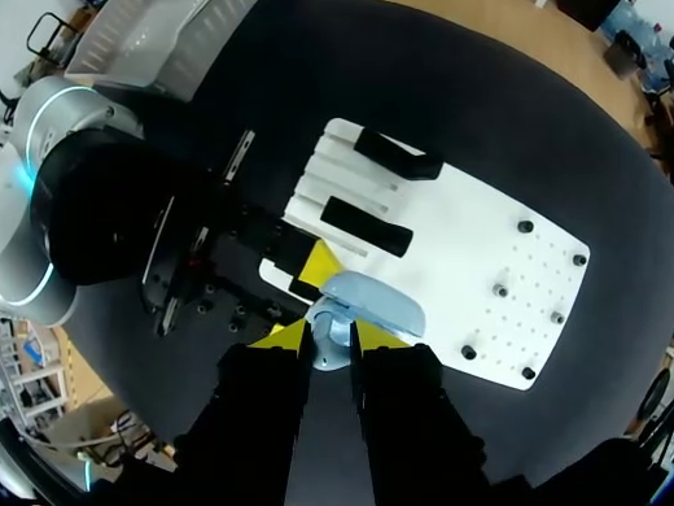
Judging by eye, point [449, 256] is 0.216 m from the camera.
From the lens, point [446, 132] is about 0.217 m away.
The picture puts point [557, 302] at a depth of 0.202 m.
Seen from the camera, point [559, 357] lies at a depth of 0.208 m.
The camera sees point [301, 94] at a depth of 0.233 m.
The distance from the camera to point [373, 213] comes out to 0.222 m.
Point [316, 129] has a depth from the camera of 0.233 m.
